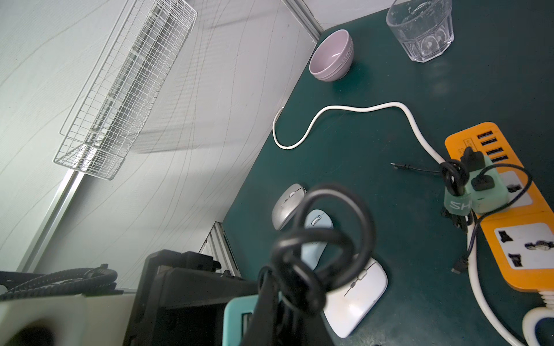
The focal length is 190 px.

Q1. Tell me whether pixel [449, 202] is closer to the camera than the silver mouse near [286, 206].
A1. yes

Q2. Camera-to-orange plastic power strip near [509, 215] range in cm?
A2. 19.0

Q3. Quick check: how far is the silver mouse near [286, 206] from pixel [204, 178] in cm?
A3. 34.7

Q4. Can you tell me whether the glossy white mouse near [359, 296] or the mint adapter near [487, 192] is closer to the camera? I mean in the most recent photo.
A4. mint adapter

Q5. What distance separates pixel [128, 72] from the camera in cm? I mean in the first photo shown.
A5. 46.6

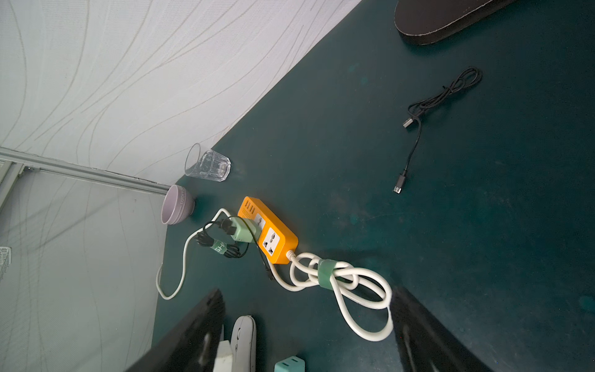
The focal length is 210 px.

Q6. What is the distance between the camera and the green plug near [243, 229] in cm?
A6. 35.1

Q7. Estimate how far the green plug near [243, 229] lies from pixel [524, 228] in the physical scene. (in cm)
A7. 34.6

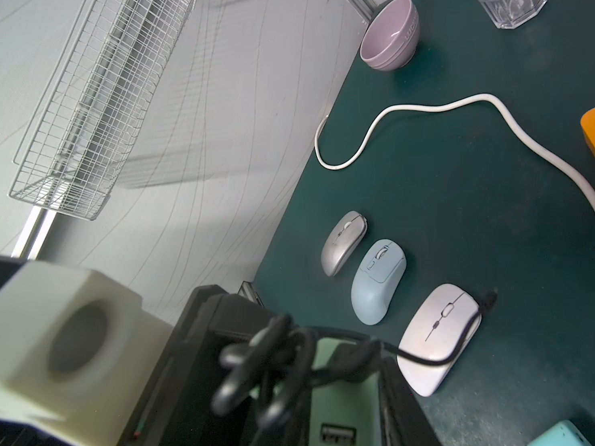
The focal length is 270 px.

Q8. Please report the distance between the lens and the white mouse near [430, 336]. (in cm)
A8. 26.7

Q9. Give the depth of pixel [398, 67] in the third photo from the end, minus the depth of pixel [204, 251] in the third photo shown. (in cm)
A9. -29.9

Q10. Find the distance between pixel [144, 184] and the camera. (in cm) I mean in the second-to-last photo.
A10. 79.7

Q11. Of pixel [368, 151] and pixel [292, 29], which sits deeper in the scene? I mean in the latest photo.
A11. pixel [292, 29]

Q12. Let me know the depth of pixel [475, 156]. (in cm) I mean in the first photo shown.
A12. 17.6

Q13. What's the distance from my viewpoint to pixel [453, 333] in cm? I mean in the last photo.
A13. 25.2

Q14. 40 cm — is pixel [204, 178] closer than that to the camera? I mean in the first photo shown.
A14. no

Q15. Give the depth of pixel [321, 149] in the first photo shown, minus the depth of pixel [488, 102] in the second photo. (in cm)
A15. 22.5

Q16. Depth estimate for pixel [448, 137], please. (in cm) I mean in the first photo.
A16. 26.2

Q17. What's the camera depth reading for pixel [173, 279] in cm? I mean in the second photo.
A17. 64.0

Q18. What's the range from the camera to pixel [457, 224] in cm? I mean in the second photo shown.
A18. 22.6

